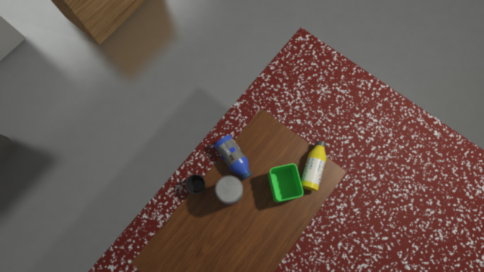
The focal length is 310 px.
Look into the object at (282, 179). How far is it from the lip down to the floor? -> about 0.071m
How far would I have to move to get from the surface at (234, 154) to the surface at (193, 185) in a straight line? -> about 0.158m
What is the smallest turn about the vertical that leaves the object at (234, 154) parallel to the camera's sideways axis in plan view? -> about 55°
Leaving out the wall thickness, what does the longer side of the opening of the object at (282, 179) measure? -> about 0.090m
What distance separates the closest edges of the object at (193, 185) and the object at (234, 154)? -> about 0.080m
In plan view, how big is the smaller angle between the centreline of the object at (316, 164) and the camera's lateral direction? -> about 71°
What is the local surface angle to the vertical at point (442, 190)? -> about 90°
